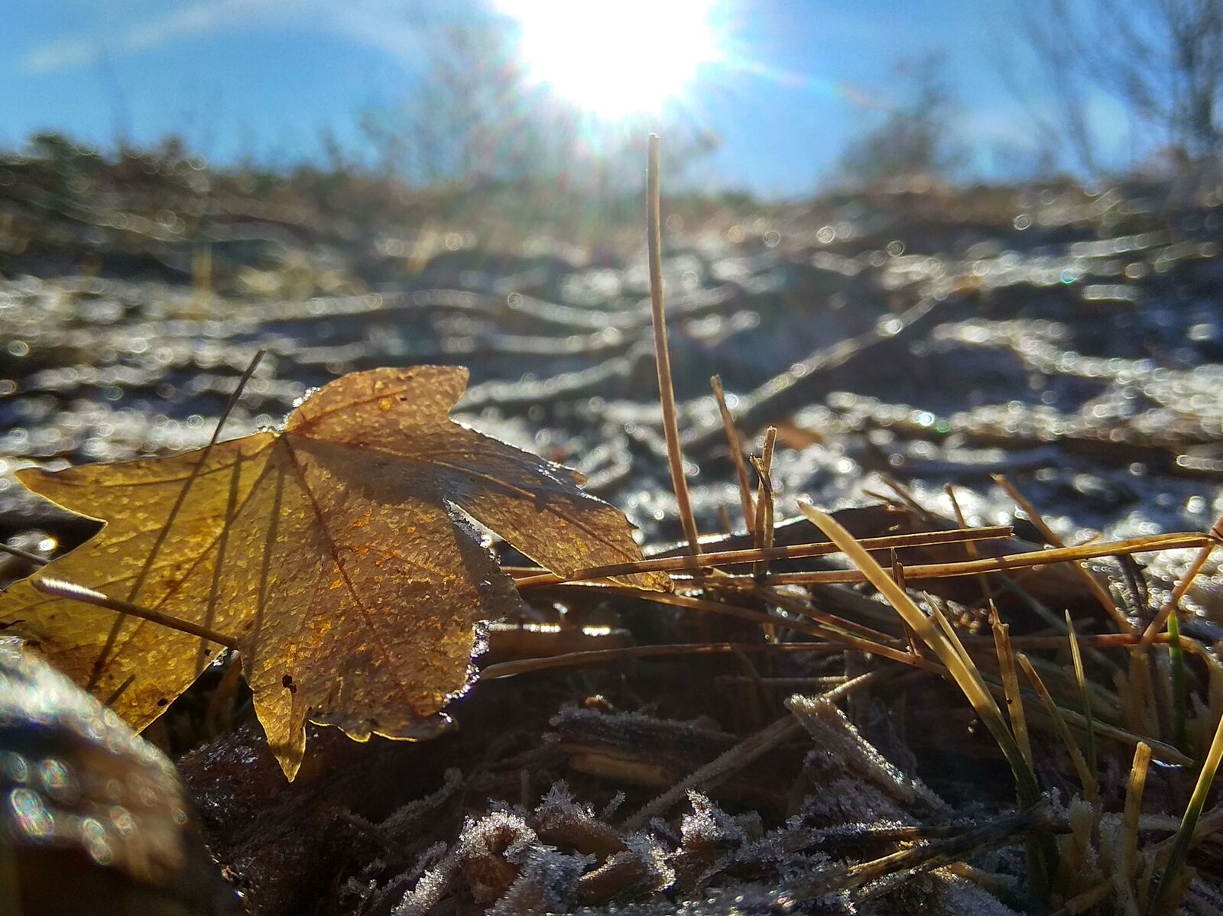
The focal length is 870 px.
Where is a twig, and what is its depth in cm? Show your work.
Pixel: (763, 554)
Edge pixels: (514, 584), (1009, 529)
Span in the image = √((1009 - 514)² + (584 - 529)²) = 498 px
Physical span ≈ 6.0 cm
Depth = focal length × physical span / span in the image = 870 × 6.0 / 498 = 10.5 cm
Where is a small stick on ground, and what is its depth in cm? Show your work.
Pixel: (660, 346)
Edge pixels: (650, 137), (694, 551)
Span in the image = √((694 - 650)² + (551 - 137)²) = 416 px
Physical span ≈ 5.1 cm
Depth = focal length × physical span / span in the image = 870 × 5.1 / 416 = 10.7 cm
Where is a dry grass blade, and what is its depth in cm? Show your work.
Pixel: (987, 563)
Edge pixels: (719, 584), (1208, 537)
Span in the image = √((1208 - 719)² + (584 - 537)²) = 491 px
Physical span ≈ 5.7 cm
Depth = focal length × physical span / span in the image = 870 × 5.7 / 491 = 10.1 cm
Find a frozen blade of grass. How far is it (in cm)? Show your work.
Pixel: (939, 647)
Edge pixels: (804, 503), (1039, 799)
Span in the image = √((1039 - 804)² + (799 - 503)²) = 378 px
Physical span ≈ 3.4 cm
Depth = focal length × physical span / span in the image = 870 × 3.4 / 378 = 7.8 cm
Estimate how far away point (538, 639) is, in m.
0.114
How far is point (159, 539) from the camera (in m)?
0.095
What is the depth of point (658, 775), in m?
0.101
